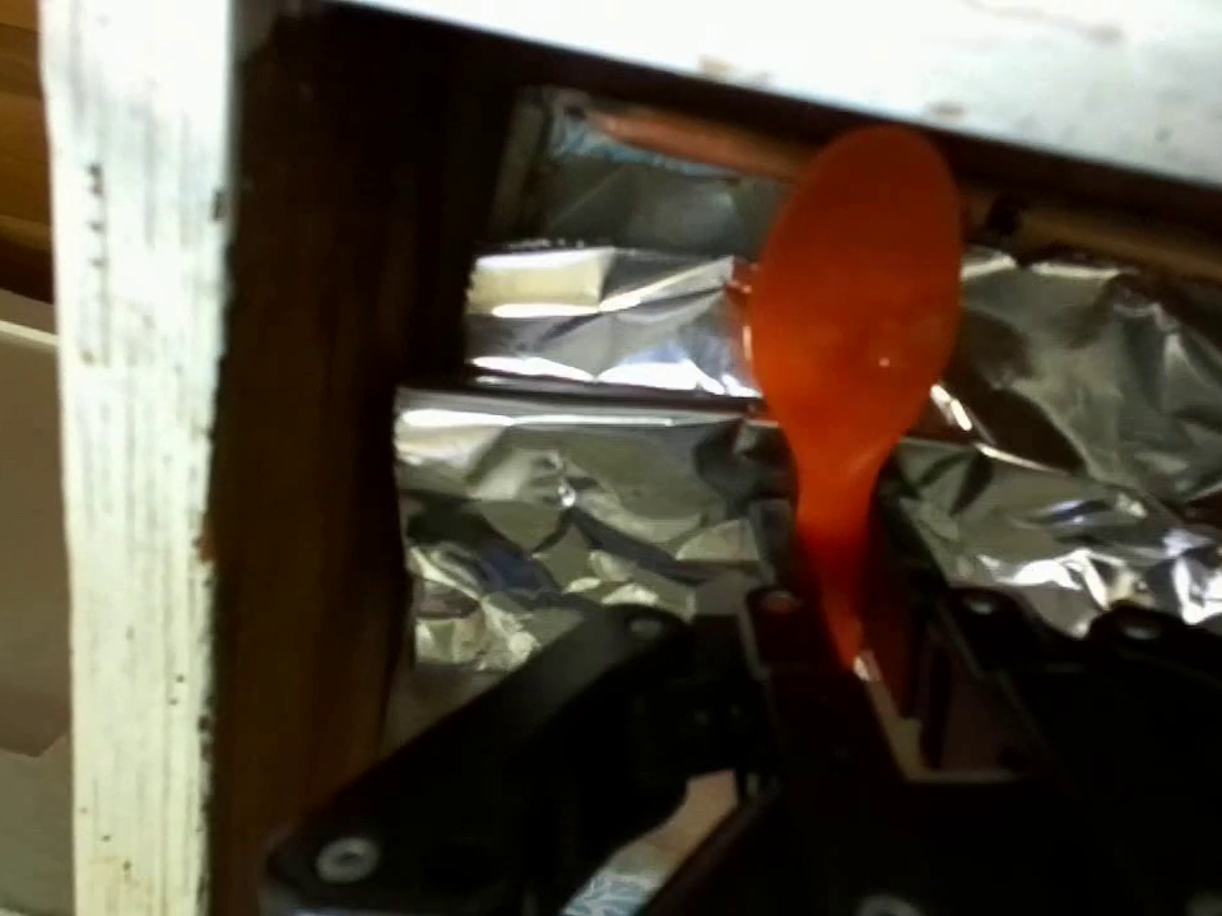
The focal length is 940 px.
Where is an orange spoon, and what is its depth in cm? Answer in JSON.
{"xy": [855, 274], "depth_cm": 14.5}
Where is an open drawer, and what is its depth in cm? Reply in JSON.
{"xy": [135, 508], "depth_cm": 11.6}
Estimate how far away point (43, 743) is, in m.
0.272
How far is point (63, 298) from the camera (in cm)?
10.8
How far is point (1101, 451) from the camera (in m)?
0.164
